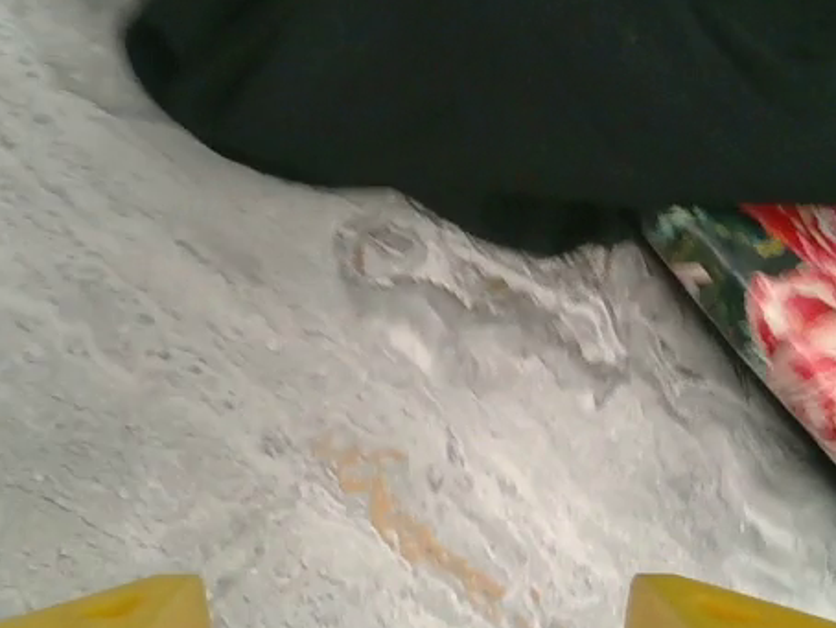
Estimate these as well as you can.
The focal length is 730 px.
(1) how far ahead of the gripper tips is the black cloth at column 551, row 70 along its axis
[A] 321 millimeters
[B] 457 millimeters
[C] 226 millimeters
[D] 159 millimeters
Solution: [D]
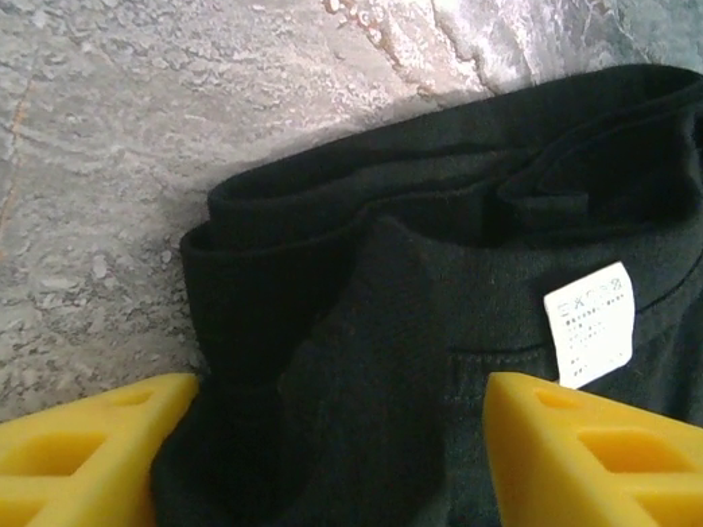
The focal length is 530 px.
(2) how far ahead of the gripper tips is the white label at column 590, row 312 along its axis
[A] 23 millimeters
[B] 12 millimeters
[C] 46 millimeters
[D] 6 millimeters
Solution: [A]
